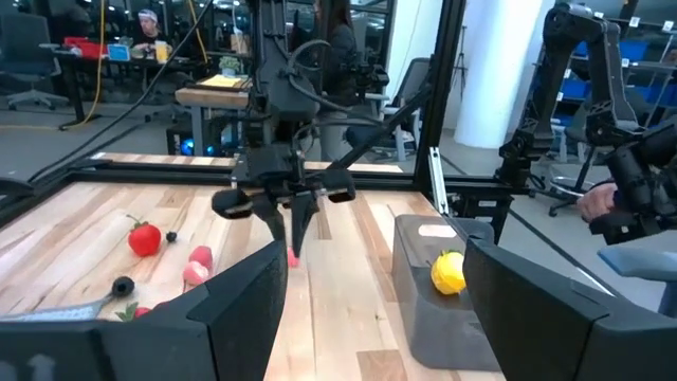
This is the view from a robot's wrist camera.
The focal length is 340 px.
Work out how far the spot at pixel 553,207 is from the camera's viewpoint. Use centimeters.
320.6 centimeters
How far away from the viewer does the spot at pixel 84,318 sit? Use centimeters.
35.9 centimeters
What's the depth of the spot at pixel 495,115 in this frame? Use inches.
173.5 inches
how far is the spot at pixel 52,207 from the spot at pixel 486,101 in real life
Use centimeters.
462.1 centimeters
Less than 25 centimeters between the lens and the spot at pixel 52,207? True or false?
false
